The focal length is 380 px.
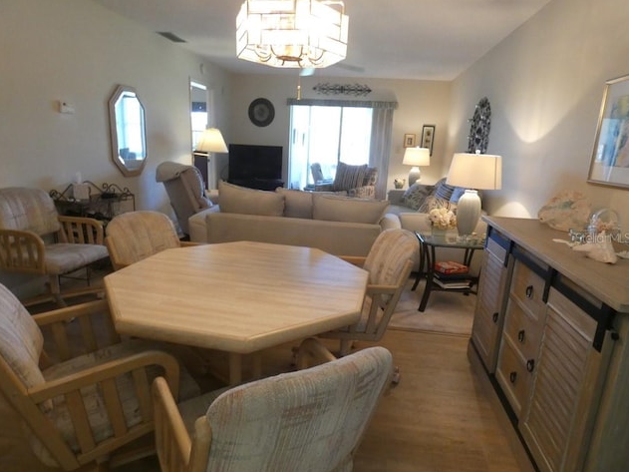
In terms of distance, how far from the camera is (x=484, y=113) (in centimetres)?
431

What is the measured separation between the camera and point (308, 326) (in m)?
1.28

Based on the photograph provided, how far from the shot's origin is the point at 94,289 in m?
2.96

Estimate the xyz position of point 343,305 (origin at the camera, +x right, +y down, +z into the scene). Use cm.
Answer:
(11, 27, 143)

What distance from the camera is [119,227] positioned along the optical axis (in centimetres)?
201

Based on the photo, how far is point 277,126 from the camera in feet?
23.5

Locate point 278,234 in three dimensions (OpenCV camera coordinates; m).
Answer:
(-0.28, -0.02, 2.93)

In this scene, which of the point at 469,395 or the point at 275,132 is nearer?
the point at 469,395

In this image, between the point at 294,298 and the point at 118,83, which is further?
the point at 118,83

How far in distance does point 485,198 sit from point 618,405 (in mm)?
3357

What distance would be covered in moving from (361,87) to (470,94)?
222 cm

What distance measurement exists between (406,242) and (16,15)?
3.17 metres

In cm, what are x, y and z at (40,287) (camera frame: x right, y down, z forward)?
(-227, 43, 312)

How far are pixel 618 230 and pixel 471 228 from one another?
142 cm

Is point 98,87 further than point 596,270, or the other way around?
point 98,87

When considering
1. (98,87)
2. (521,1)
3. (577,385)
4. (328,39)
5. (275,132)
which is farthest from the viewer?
(275,132)

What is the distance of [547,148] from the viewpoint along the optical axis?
2.74 meters

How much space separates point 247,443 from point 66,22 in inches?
152

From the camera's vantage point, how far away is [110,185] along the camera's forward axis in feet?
12.7

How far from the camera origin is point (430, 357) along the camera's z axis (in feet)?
7.91

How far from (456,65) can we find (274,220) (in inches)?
160

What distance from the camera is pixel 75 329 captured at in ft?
8.25

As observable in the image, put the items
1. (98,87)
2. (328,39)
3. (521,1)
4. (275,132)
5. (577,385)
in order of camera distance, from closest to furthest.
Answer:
(577,385), (328,39), (521,1), (98,87), (275,132)
